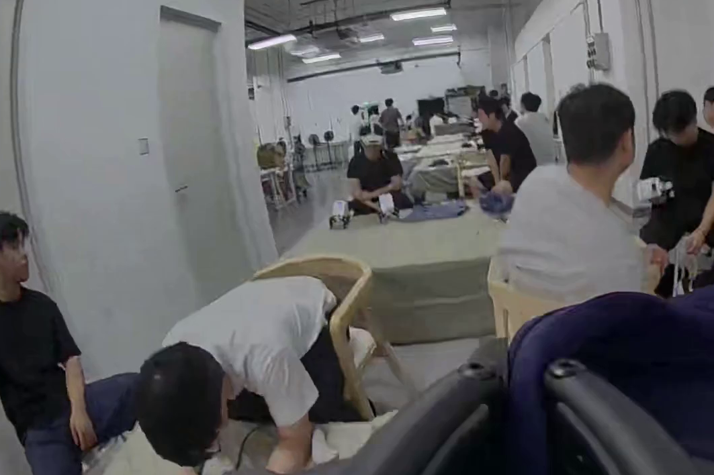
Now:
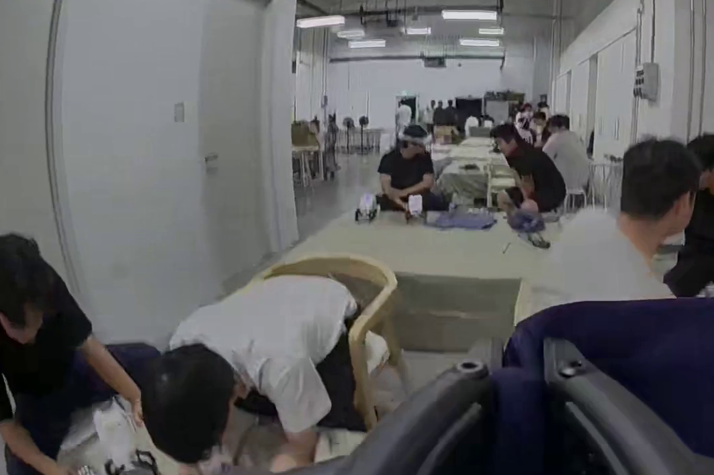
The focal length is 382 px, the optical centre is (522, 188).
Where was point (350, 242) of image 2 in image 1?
[325, 244]
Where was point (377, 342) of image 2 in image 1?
[362, 336]
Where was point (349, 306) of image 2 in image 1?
[327, 300]
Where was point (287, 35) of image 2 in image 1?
[240, 58]
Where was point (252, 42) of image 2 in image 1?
[206, 69]
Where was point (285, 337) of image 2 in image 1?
[266, 329]
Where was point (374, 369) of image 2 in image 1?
[361, 362]
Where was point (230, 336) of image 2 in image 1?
[212, 333]
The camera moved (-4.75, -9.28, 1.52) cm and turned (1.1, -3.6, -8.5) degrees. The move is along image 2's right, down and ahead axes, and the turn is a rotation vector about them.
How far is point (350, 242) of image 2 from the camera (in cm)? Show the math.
Same point in image 1: (325, 244)
Lens distortion: too large to triangulate
Estimated depth ≈ 215.3 cm
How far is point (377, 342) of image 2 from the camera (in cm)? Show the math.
Same point in image 1: (362, 336)
Lens distortion: too large to triangulate
Estimated depth ≈ 124.3 cm
